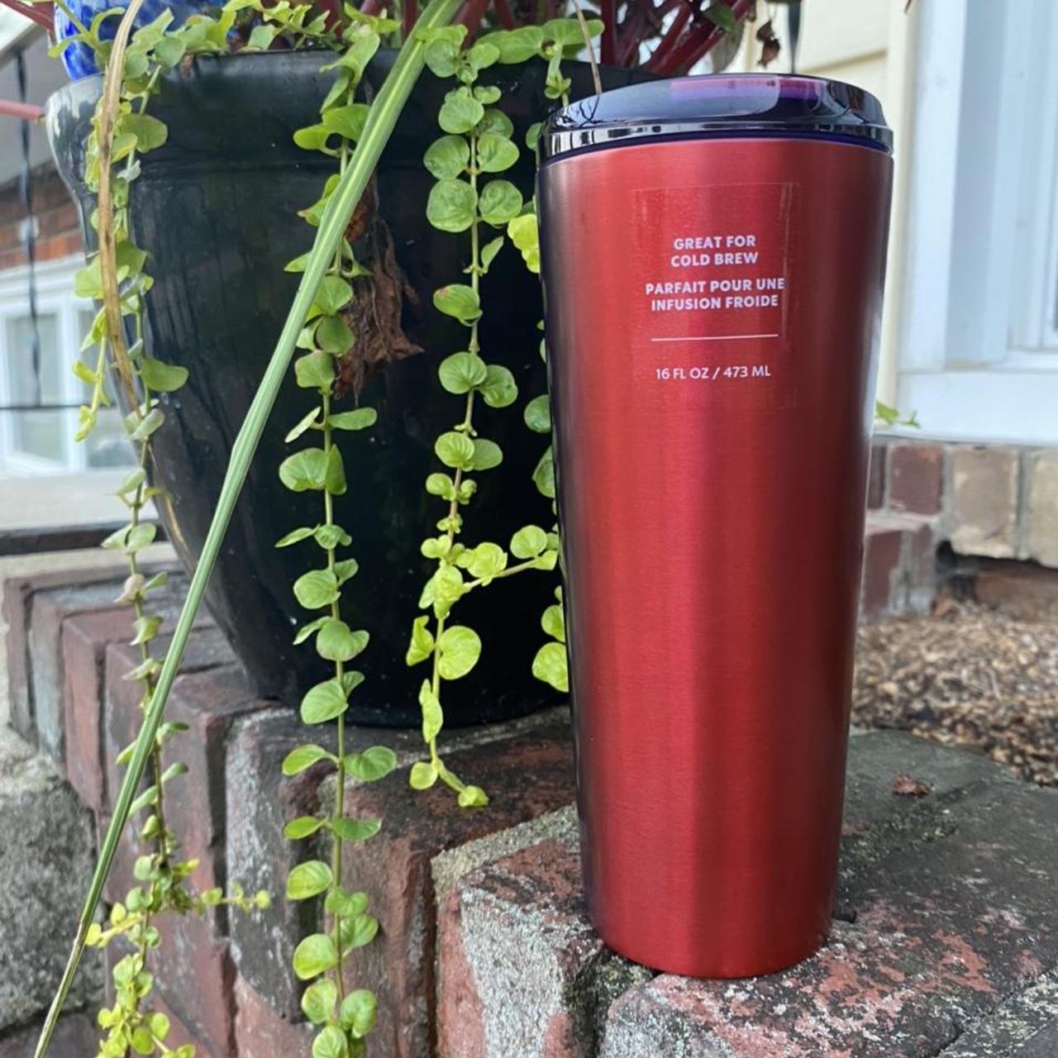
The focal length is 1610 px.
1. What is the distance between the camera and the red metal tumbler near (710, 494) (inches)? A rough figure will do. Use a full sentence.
Measured from the camera, the red metal tumbler near (710, 494) is 16 inches away.
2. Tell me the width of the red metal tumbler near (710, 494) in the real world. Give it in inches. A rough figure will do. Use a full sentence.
Side to side, the width of the red metal tumbler near (710, 494) is about 3 inches.
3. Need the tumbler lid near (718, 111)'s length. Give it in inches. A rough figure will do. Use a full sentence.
Measured along its longest side, the tumbler lid near (718, 111) is about 3 inches.
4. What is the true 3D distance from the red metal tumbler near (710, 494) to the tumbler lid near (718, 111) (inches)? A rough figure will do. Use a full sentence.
The real-world distance between the red metal tumbler near (710, 494) and the tumbler lid near (718, 111) is approximately 4 inches.
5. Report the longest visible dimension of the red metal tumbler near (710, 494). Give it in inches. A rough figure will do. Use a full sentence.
A ruler laid along the red metal tumbler near (710, 494) would read about 9 inches.
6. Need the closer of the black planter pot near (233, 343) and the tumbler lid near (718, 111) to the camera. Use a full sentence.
Comparing how far the black planter pot near (233, 343) and the tumbler lid near (718, 111) are from the camera, the nearer is the tumbler lid.
